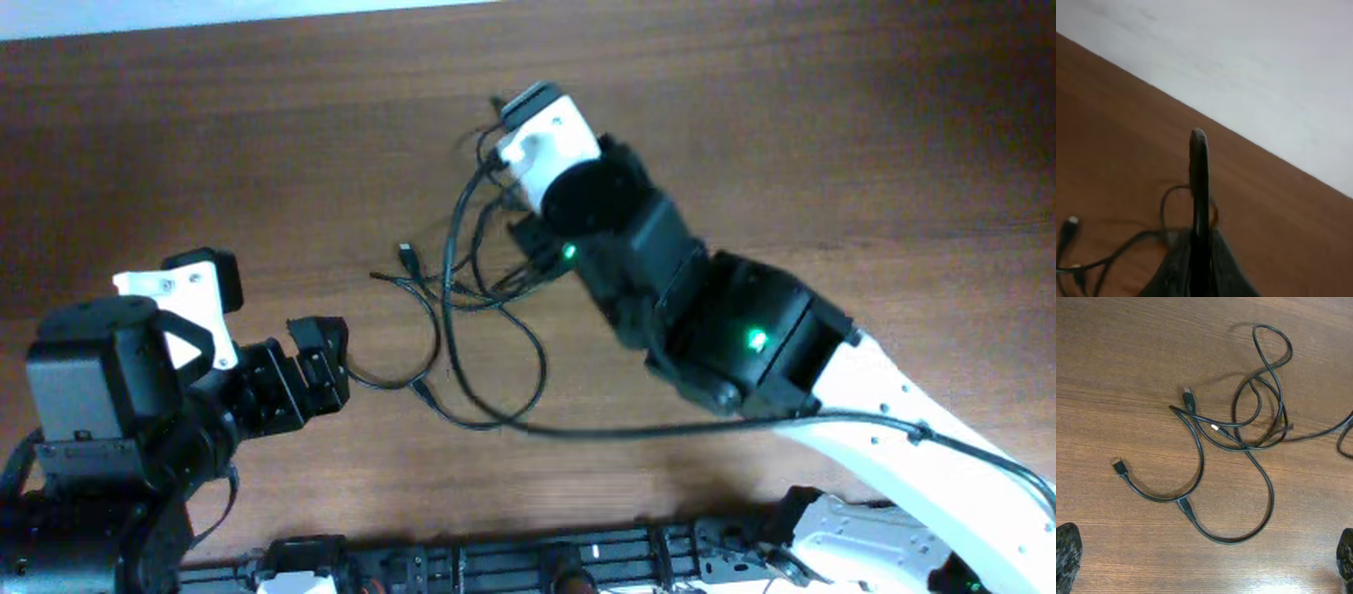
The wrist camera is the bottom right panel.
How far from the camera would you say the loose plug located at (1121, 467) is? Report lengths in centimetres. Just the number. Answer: 40.1
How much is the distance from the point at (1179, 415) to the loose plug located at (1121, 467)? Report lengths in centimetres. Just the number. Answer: 12.3
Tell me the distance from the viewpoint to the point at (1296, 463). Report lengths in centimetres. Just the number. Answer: 48.9
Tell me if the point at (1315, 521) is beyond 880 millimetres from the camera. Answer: No.
